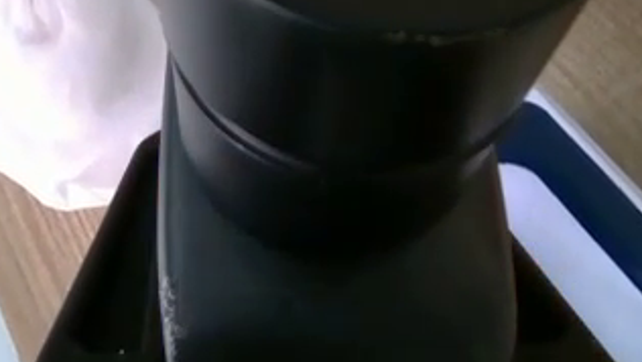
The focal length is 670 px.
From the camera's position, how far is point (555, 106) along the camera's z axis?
192 mm

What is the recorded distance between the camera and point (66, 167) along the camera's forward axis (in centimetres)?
23.7

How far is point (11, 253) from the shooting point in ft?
1.03

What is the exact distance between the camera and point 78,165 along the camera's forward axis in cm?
24.0
